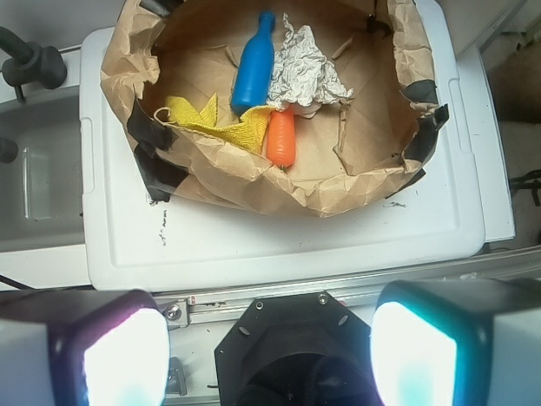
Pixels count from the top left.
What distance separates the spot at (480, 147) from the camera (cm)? 30.7 centimeters
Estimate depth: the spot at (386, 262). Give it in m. 0.286 meters
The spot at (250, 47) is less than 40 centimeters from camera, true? yes
